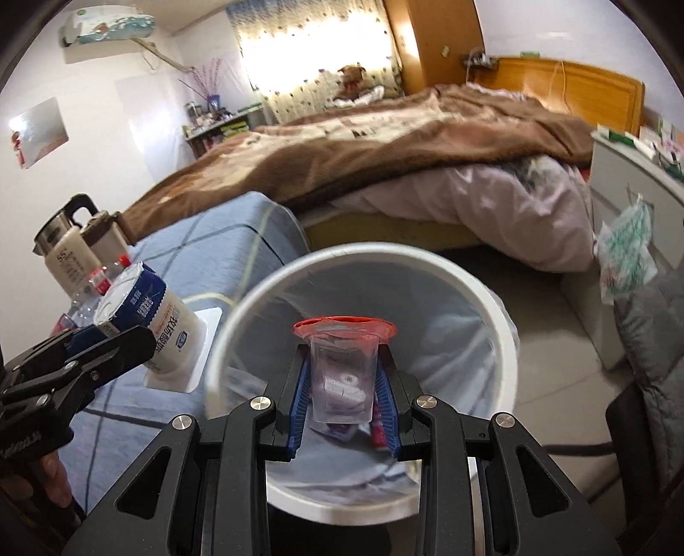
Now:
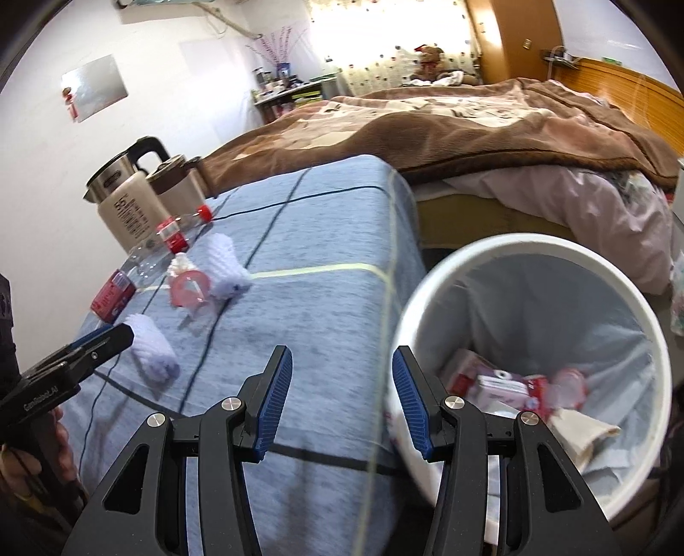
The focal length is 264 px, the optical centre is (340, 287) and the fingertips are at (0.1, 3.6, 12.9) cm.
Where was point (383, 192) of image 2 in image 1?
[250, 229]
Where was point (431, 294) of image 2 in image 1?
[242, 312]
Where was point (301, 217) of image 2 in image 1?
[186, 260]
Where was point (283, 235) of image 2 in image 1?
[172, 276]
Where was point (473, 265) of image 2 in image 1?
[289, 282]
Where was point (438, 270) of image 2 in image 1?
[255, 291]
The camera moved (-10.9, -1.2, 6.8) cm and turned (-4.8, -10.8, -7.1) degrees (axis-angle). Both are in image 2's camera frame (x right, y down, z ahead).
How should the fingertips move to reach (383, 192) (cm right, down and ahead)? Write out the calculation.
In image 1: (250, 229)
Lens distortion: too large to triangulate
Depth ≈ 32.7 cm
Right of the camera ≈ 5.6 cm
Down from the camera ≈ -12.5 cm
From the fingertips = (right, down, depth) - fingertips = (5.6, -12.5, 32.7) - (0.1, 3.6, 12.9) = (5.5, -16.1, 19.8) cm
Between the fingers? no
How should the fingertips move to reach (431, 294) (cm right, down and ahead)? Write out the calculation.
In image 1: (242, 312)
Lens distortion: too large to triangulate
Depth ≈ 18.1 cm
Right of the camera ≈ 6.5 cm
Down from the camera ≈ 0.5 cm
From the fingertips = (right, down, depth) - fingertips = (6.5, 0.5, 18.1) - (0.1, 3.6, 12.9) = (6.4, -3.1, 5.2) cm
Between the fingers? no
